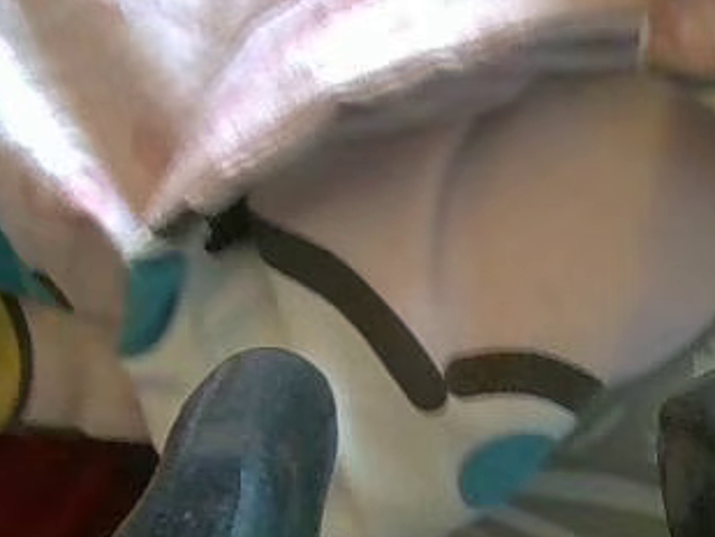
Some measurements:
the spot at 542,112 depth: 8.4 inches
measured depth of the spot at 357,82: 7.8 inches
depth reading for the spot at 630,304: 8.2 inches
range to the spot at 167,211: 8.4 inches
